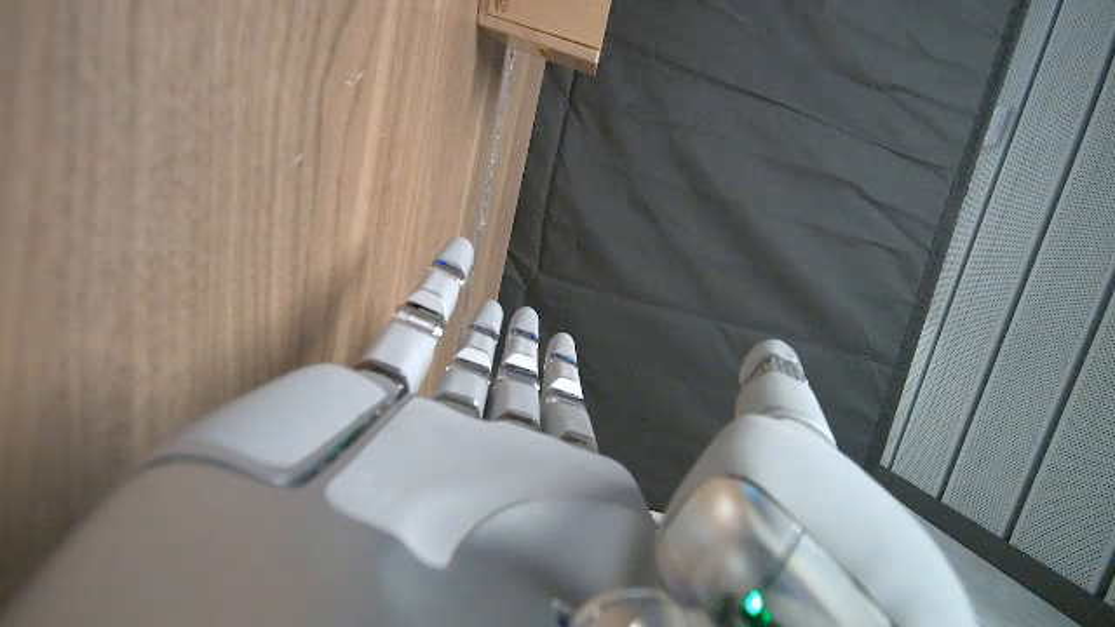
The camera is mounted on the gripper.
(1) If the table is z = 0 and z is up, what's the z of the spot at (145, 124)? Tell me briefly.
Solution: Its height is 0.000 m.
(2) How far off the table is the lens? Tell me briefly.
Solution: The camera is at 0.095 m.
